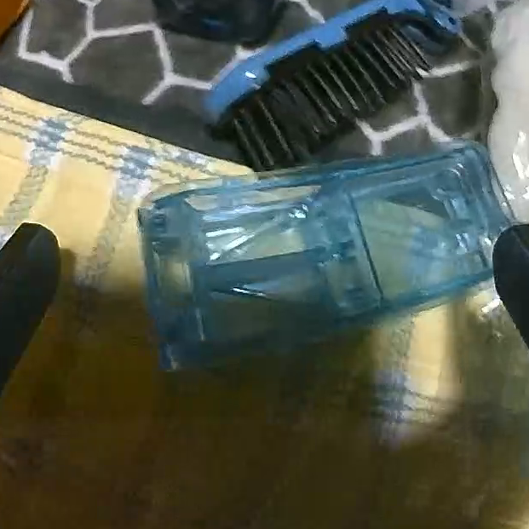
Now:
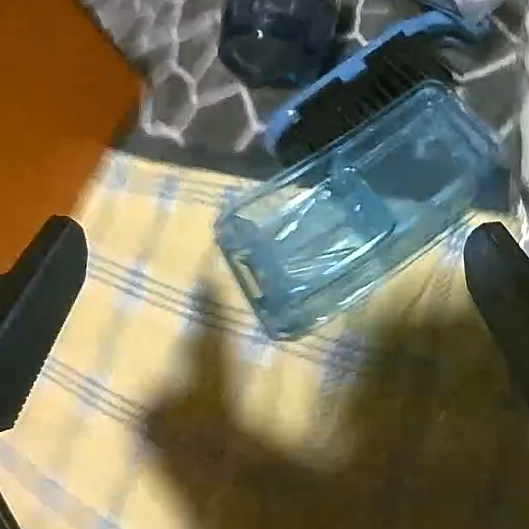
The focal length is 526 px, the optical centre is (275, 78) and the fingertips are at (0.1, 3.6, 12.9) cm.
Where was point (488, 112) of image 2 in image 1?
[441, 115]
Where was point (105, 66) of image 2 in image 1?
out of view
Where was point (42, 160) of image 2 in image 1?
out of view
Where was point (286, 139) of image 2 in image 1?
[238, 105]
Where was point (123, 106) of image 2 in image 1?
[5, 20]
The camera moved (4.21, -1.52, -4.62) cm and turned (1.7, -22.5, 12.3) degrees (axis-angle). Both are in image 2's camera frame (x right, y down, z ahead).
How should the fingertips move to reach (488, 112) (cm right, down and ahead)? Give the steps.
Match in image 1: (441, 115)
Lens distortion: large, but it has little effect on this depth
Without the rotation = (441, 115) rotated by (-1.7, 22.5, -12.3) degrees = (723, 71)
Parallax in x = 723 - 488 = 235 px
Pixels from centre = 723 - 275 = 448 px
Depth = (focal length · move right - pixels from centre · move ahead) / parallax = (526 · 4.21 - 448 · (-4.62)) / 235 = (2214.46 - (-2069.76)) / 235 = 4284.22 / 235 = 18.2 cm
Right of the camera ≈ 7.8 cm
Down from the camera ≈ 1.2 cm
From the fingertips = (right, down, depth) - fingertips = (7.8, 1.2, 18.2) - (0.1, 3.6, 12.9) = (7.7, -2.4, 5.3) cm
If I closed now, would that point be between the fingertips? no
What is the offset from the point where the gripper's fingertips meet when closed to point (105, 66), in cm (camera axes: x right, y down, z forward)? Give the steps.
Match in image 1: out of view, so can't triangulate
Depth ≈ 22.5 cm
Right of the camera ≈ -7.6 cm
Down from the camera ≈ -0.5 cm
From the fingertips = (right, down, depth) - fingertips = (-7.6, -0.5, 22.5) - (0.1, 3.6, 12.9) = (-7.7, -4.1, 9.6) cm
If I closed now, would that point be between the fingertips? no
